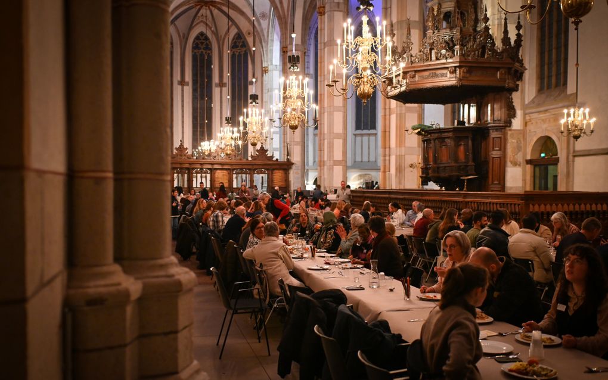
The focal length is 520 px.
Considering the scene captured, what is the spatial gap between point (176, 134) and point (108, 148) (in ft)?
113

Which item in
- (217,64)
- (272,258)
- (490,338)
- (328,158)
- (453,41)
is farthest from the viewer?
(217,64)

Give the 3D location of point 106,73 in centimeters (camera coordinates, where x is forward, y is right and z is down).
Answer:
(203, -77, -45)

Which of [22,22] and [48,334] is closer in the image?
[22,22]

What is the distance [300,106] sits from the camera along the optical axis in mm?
13656

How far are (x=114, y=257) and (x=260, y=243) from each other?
3.55 m

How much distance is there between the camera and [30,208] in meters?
1.50

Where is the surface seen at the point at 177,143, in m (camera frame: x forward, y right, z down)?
(35.50, -8.59, -3.17)

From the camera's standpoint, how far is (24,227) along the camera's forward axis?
1465mm

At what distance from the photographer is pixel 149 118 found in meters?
2.21

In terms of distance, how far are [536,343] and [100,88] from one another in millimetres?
2503

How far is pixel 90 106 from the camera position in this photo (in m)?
1.99

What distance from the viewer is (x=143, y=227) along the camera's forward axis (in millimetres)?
2221

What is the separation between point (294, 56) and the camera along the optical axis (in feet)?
44.9

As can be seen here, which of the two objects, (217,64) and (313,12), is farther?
(217,64)

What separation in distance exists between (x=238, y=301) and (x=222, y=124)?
31038mm

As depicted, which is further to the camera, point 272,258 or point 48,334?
point 272,258

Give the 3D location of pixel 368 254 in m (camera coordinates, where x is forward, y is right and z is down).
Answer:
(6.54, 0.81, 0.80)

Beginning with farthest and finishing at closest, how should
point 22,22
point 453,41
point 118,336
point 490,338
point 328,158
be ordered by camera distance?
point 328,158 → point 453,41 → point 490,338 → point 118,336 → point 22,22

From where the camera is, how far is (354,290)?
15.3ft

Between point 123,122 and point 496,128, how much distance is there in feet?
45.3

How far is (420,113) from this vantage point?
55.1 feet

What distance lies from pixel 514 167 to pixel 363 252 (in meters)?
9.64
